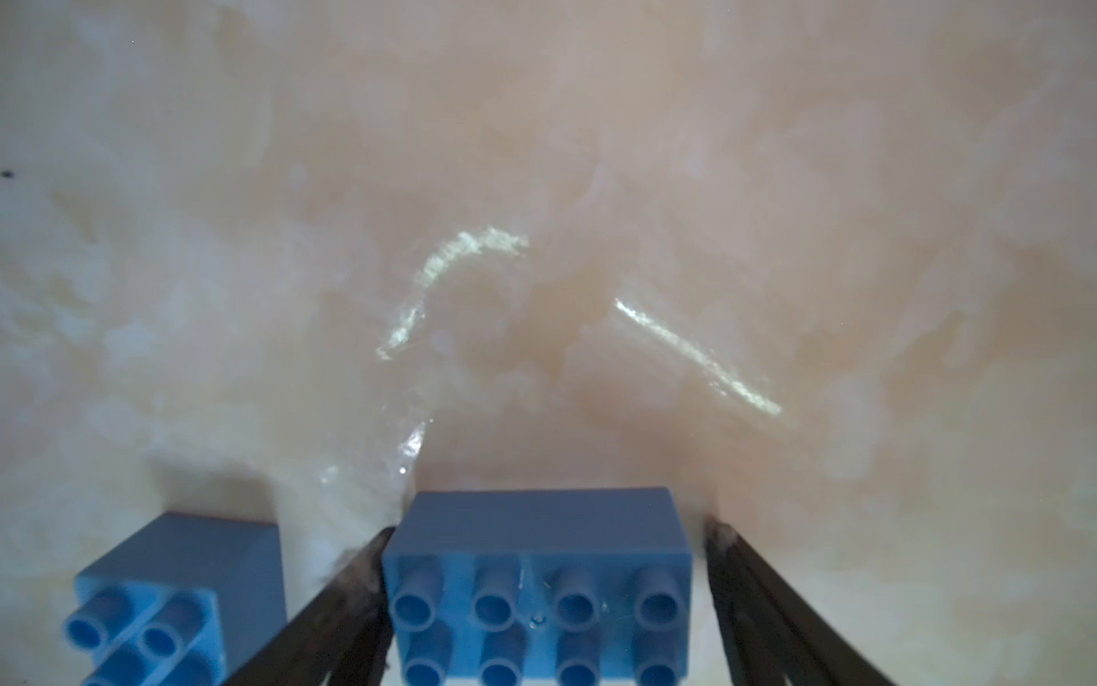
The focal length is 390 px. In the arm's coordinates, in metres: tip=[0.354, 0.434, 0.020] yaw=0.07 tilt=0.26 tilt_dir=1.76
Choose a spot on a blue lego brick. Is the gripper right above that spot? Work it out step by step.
Blue lego brick: pixel (538, 570)
Spot straight below the gripper: (548, 557)
Error right in the picture ≈ -0.001 m
Error up in the picture ≈ 0.011 m (measured parallel to the ground, though from here the point appears below the landing spot)
Picture right, in the arm's axes = (cos(yaw), sin(yaw)) = (cos(0.07), sin(0.07)) = (0.998, 0.070)
Picture up, in the arm's axes = (-sin(yaw), cos(yaw)) = (-0.070, 0.998)
Move = error right × picture right + error up × picture up = -0.001 × (0.998, 0.070) + 0.011 × (-0.070, 0.998) = (-0.002, 0.011) m
Target = tip + move = (0.354, 0.434) + (-0.002, 0.011) = (0.352, 0.445) m
Length of the move = √((-0.002)² + 0.011²) = 0.011 m
Lined up (within 0.02 m)? 0.011 < 0.02, so yes
